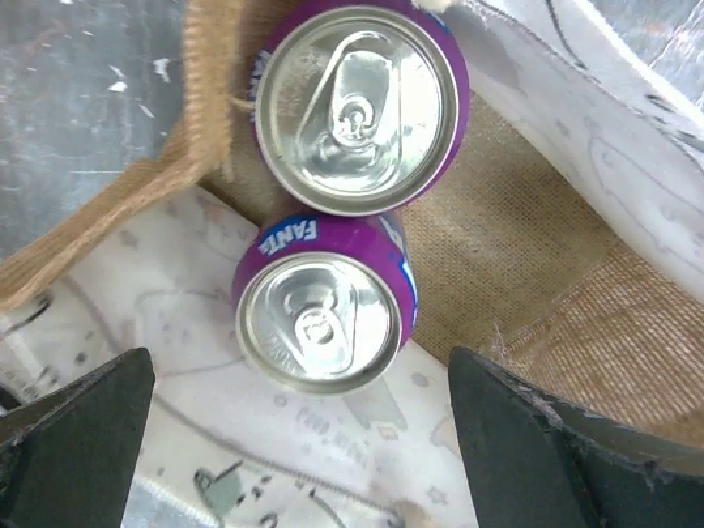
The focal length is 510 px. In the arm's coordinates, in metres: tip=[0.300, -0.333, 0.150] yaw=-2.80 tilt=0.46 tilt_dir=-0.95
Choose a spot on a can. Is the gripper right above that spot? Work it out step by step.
Can: pixel (359, 79)
Where the gripper would land: (305, 322)
Offset right in the picture: about 0.014 m
Offset up in the picture: about 0.073 m
Picture right, in the arm's axes = (cos(yaw), sin(yaw)) = (cos(-2.80), sin(-2.80)) = (-0.942, -0.335)
Picture up, in the arm's axes = (-sin(yaw), cos(yaw)) = (0.335, -0.942)
Move = offset right * picture right + offset up * picture up = 0.014 * (-0.942, -0.335) + 0.073 * (0.335, -0.942) = (0.011, -0.073) m
Goal = tip + move = (0.300, -0.333) + (0.011, -0.073) = (0.311, -0.406) m
Length of the move = sqrt(0.011^2 + (-0.073)^2) = 0.074 m
Lined up (within 0.02 m)? 0.074 >= 0.02, so no
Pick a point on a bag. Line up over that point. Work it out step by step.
Bag: pixel (563, 255)
Where the gripper would land: (305, 322)
Offset right in the picture: about 0.118 m
Offset up in the picture: about -0.014 m, ignoring height (the point only appears above the landing spot because of the viewpoint)
Picture right, in the arm's axes = (cos(yaw), sin(yaw)) = (cos(-2.80), sin(-2.80)) = (-0.942, -0.335)
Picture up, in the arm's axes = (-sin(yaw), cos(yaw)) = (0.335, -0.942)
Move = offset right * picture right + offset up * picture up = 0.118 * (-0.942, -0.335) + (-0.014) * (0.335, -0.942) = (-0.116, -0.026) m
Goal = tip + move = (0.300, -0.333) + (-0.116, -0.026) = (0.184, -0.359) m
Length of the move = sqrt((-0.116)^2 + (-0.026)^2) = 0.119 m
Lined up already (within 0.02 m)? 0.119 >= 0.02, so no
